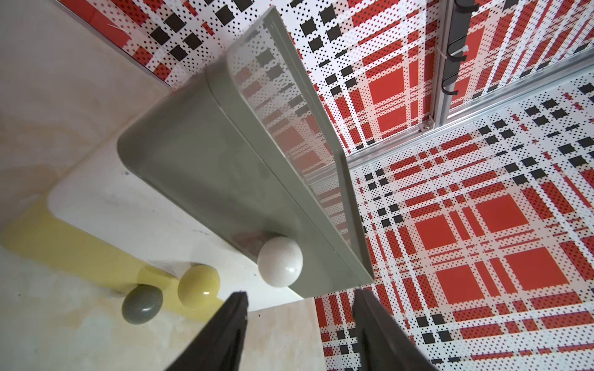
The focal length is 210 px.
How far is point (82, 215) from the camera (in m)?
0.120
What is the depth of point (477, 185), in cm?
51.3
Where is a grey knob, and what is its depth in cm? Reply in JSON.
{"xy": [141, 304], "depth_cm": 17.1}
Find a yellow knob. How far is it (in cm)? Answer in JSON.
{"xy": [199, 284], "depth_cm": 14.9}
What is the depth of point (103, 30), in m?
0.290
